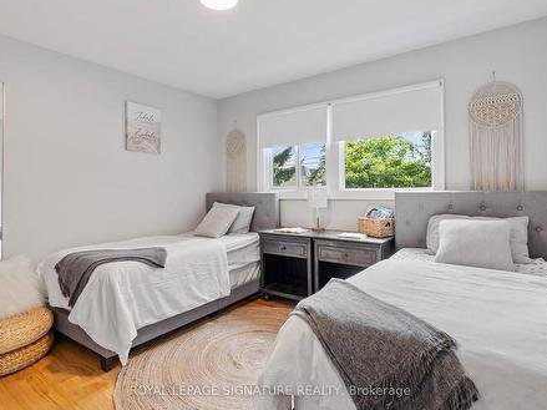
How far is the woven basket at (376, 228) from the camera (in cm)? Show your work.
Edge pixels: (357, 226), (394, 228)
Actual size ≈ 33.6 cm
Size in pixels = √((394 - 357)² + (228 - 226)²) = 37 px
Focal length ≈ 310 px
Depth = focal length · actual size / size in pixels = 310 · 33.6 / 37 = 281.5 cm
